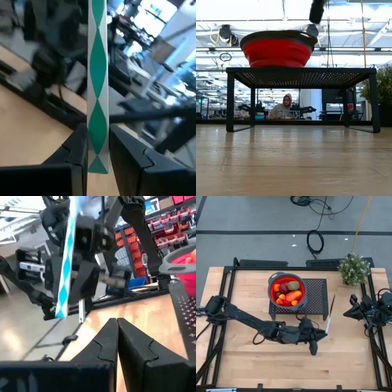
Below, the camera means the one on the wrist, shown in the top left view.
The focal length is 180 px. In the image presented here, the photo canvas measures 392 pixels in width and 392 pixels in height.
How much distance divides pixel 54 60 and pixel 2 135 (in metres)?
0.203

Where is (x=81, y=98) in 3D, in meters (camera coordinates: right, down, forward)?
(-0.056, 0.001, 0.603)

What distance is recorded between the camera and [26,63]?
602mm

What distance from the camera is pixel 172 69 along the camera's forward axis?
3.890 metres

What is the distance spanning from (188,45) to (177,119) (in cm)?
394.1

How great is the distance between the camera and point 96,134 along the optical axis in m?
0.095

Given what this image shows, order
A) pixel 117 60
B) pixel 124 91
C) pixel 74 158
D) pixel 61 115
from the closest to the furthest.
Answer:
pixel 74 158, pixel 61 115, pixel 124 91, pixel 117 60

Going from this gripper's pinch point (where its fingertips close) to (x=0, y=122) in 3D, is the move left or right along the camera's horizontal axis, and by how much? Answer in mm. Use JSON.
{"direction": "left", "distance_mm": 211}

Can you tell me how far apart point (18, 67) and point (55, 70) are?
0.675 feet

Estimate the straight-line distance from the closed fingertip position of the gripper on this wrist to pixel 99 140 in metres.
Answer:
0.016

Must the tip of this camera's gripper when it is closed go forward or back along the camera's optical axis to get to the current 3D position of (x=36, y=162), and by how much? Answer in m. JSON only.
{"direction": "forward", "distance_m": 0.227}

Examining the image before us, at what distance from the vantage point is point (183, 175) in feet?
0.133

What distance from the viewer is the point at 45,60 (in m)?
0.412

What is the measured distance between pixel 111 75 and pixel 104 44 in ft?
2.212

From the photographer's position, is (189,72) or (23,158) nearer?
(23,158)

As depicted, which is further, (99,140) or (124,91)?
(124,91)

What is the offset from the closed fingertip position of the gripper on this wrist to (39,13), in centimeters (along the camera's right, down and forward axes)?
(-8.0, -13.6, 12.7)

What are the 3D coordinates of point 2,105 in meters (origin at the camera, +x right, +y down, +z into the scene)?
(-0.229, 0.019, 0.403)

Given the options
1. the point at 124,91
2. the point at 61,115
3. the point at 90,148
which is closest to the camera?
the point at 90,148

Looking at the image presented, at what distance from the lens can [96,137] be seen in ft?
0.309

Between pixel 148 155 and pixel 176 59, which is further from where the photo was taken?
pixel 176 59

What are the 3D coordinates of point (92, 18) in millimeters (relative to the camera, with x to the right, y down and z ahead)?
(-4, -48, 107)

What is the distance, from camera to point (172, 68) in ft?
12.770

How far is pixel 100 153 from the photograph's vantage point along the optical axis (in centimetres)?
9.2

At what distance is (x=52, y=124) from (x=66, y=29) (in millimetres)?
265

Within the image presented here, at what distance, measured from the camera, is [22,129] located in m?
0.380

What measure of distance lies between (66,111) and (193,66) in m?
3.865
